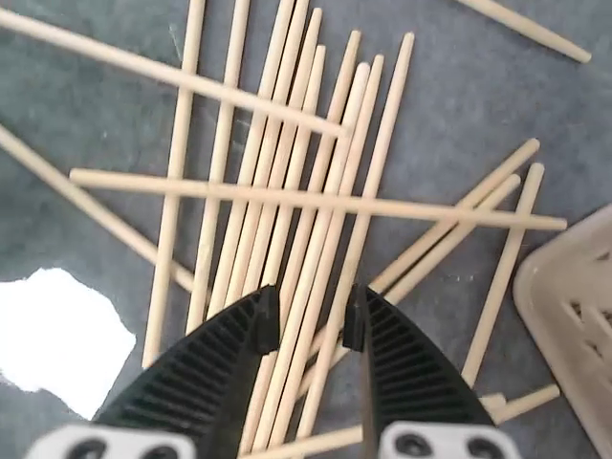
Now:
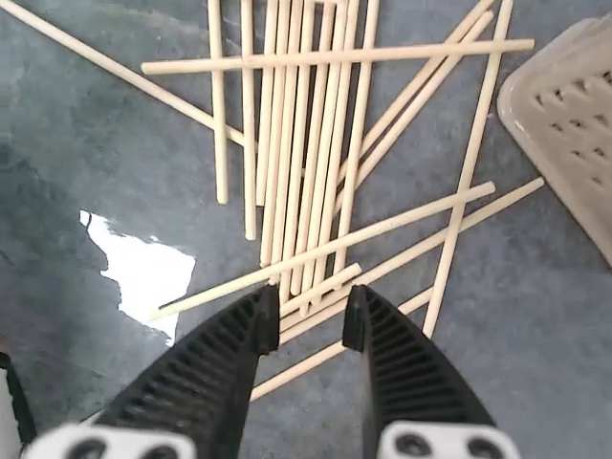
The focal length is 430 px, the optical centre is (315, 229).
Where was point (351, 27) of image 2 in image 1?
[351, 168]
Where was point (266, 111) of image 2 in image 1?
[229, 254]
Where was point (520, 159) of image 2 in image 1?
[532, 355]
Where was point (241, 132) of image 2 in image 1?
[191, 273]
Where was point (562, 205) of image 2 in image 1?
[575, 419]
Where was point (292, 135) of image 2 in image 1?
[257, 285]
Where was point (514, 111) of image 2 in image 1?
[535, 304]
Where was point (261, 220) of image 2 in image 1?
hidden
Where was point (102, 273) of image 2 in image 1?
out of view
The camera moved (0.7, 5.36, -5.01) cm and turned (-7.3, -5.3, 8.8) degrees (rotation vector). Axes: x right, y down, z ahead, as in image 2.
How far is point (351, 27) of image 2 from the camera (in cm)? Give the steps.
Same point in image 1: (351, 168)
Lens distortion: small
Corrected for the turn = (351, 168) rotated by (7.3, 5.3, -8.8) degrees = (378, 102)
Parallax in y = 102 - 27 = 75 px
Pixels from centre = 102 - 229 = -127 px
Depth = (focal length * move down - pixels from centre * move ahead) / parallax = (430 * 5.36 - (-127) * (-5.01)) / 75 = (2304.8 - 636.27) / 75 = 1668.53 / 75 = 22.2 cm
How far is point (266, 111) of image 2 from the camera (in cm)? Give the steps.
Same point in image 1: (229, 254)
Lens distortion: small
Corrected for the turn = (229, 254) rotated by (7.3, 5.3, -8.8) degrees = (270, 209)
Parallax in y = 209 - 111 = 98 px
Pixels from centre = 209 - 229 = -20 px
Depth = (focal length * move down - pixels from centre * move ahead) / parallax = (430 * 5.36 - (-20) * (-5.01)) / 98 = (2304.8 - 100.2) / 98 = 2204.6 / 98 = 22.5 cm
